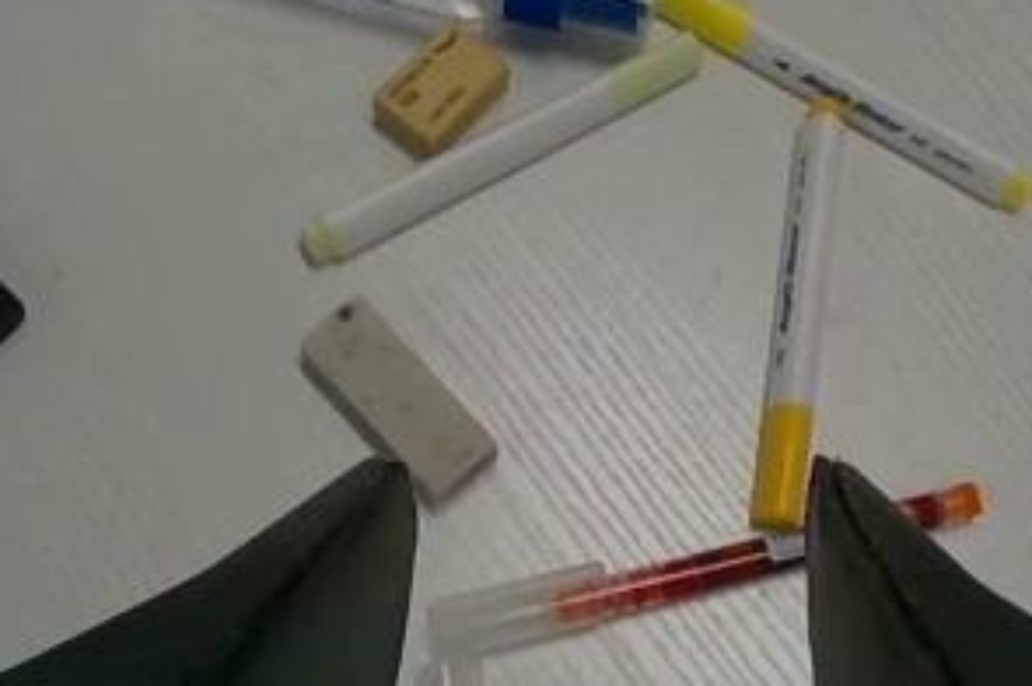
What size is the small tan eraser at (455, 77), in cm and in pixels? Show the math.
True span: about 3.7 cm
Edges: (394, 139), (488, 45)
Span in the image = sqrt((488 - 394)^2 + (139 - 45)^2) = 133 px
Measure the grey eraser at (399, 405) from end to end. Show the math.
True span: about 5.4 cm
Edges: (325, 324), (466, 479)
Span in the image = sqrt((466 - 325)^2 + (479 - 324)^2) = 210 px
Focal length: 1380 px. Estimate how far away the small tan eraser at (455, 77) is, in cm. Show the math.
Depth = focal length * true span / span in the image = 1380 * 3.7 / 133 = 38.4 cm
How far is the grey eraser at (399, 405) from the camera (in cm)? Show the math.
Depth = focal length * true span / span in the image = 1380 * 5.4 / 210 = 35.5 cm
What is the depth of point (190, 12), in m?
0.39
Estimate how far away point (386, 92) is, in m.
0.37
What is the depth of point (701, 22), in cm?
39.5
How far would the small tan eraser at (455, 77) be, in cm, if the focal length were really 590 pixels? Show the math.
Depth = focal length * true span / span in the image = 590 * 3.7 / 133 = 16.4 cm
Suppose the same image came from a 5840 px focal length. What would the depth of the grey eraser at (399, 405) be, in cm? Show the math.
Depth = focal length * true span / span in the image = 5840 * 5.4 / 210 = 150.2 cm
